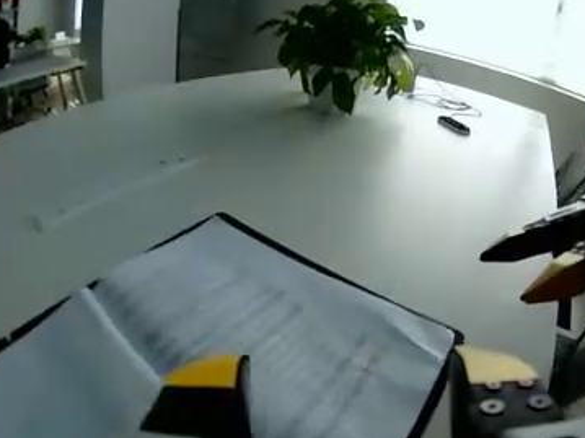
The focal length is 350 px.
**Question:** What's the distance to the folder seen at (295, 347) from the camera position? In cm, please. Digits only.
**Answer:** 26.2

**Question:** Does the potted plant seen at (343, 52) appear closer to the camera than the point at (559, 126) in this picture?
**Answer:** yes

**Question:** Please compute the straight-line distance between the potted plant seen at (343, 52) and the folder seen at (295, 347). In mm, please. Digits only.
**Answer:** 674

